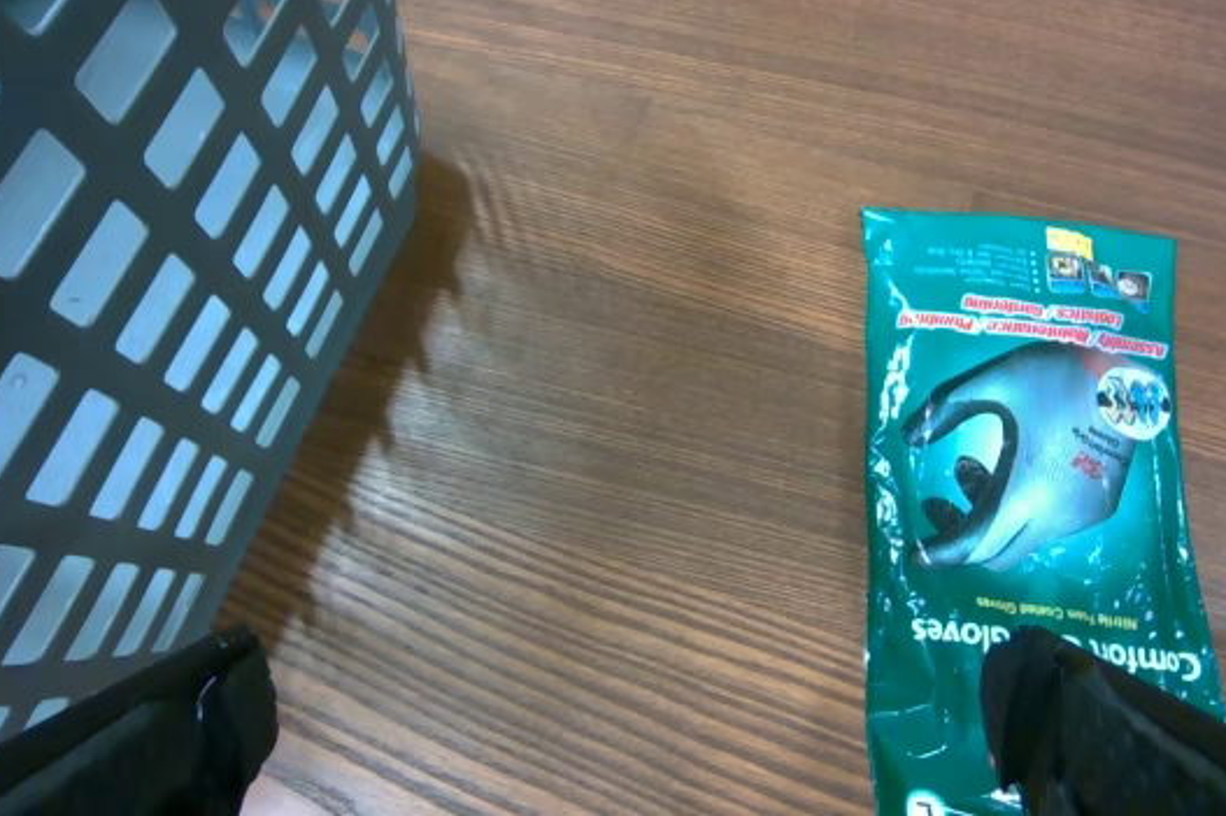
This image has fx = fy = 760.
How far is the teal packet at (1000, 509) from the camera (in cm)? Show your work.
Real size: about 12.4 cm
Opposite edges: (871, 513), (1182, 504)
Size in the image = sqrt((1182 - 871)^2 + (513 - 504)^2) = 311 px
Depth = focal length * real size / size in the image = 760 * 12.4 / 311 = 30.3 cm
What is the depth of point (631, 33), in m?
0.391
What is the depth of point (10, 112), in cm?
12.6
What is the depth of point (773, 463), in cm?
31.7
